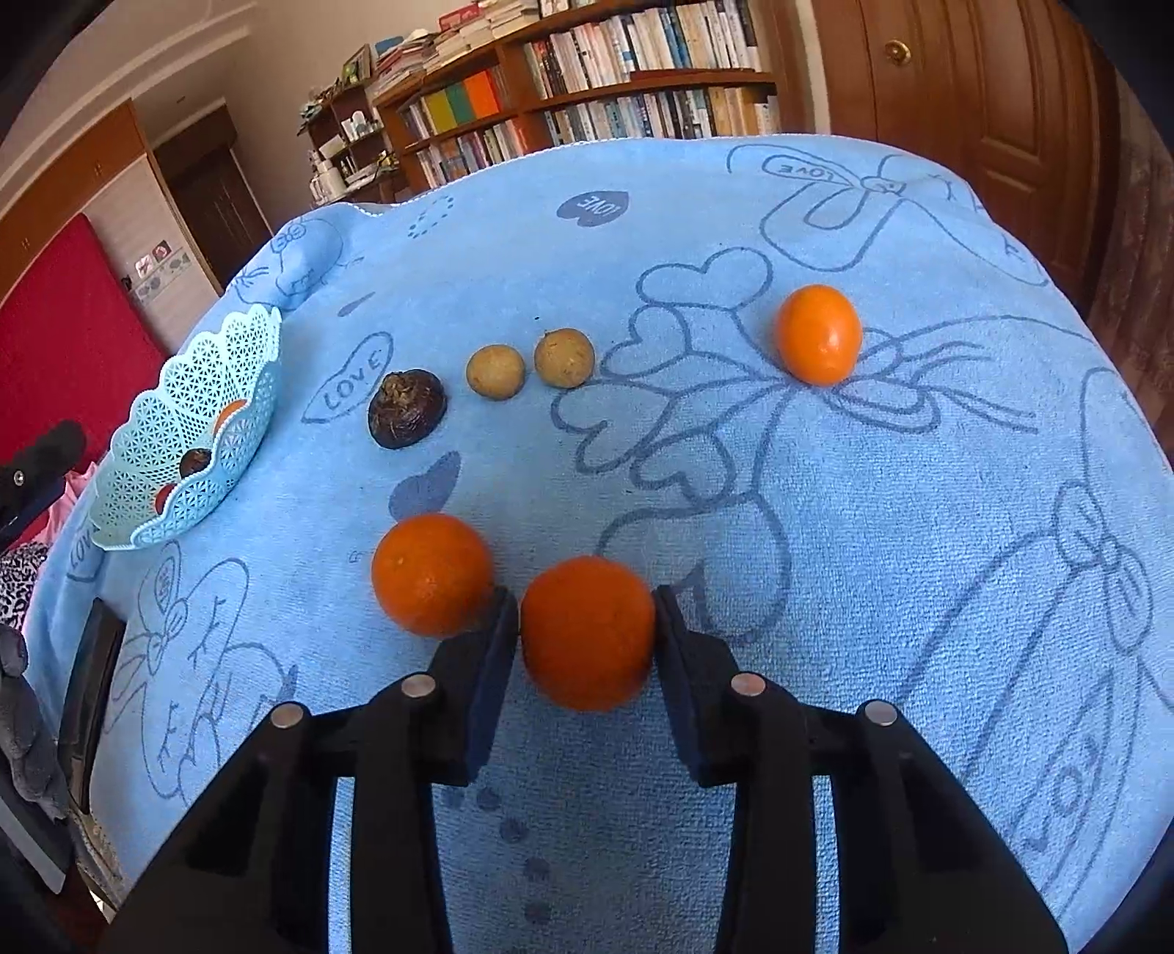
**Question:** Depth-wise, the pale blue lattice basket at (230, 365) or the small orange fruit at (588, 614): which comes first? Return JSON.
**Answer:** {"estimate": "small orange fruit"}

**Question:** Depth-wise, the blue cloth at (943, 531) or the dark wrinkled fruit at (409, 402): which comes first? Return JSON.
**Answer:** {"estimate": "blue cloth"}

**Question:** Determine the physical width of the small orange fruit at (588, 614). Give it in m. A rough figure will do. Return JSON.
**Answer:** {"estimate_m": 0.03}

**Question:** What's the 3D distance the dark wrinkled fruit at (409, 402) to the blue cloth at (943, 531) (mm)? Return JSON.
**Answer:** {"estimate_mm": 215}

